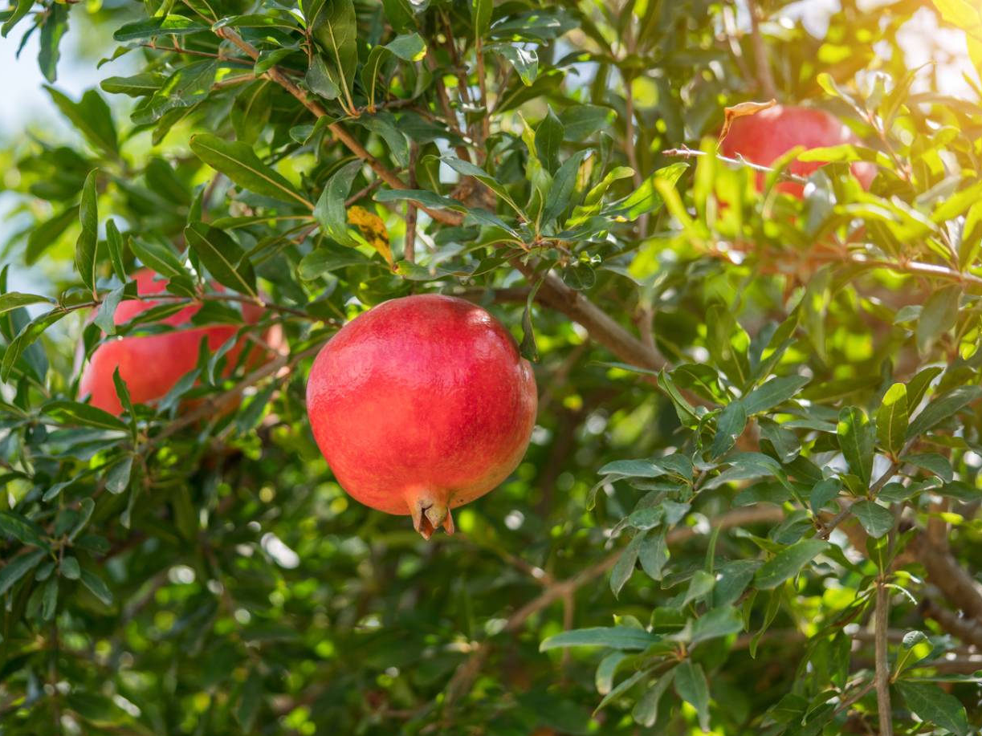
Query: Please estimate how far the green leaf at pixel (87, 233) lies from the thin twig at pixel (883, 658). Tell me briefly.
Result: Best guess: 0.369 m.
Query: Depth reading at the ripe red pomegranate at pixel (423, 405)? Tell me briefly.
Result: Estimated at 0.628 m.
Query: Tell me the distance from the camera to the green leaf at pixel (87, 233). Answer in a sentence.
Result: I'd estimate 0.704 m.
